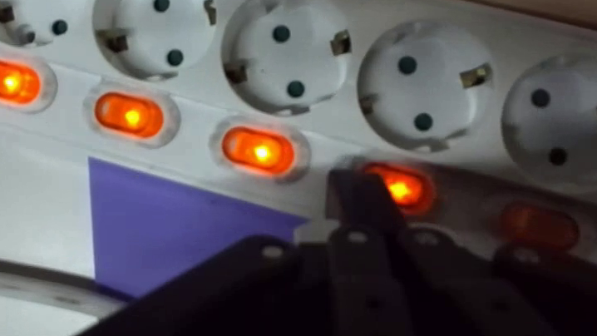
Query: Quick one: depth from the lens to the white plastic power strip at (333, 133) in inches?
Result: Approximately 7.1 in.
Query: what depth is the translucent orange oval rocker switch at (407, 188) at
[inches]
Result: Approximately 7.1 in.
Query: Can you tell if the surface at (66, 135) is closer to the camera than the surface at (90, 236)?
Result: Yes.
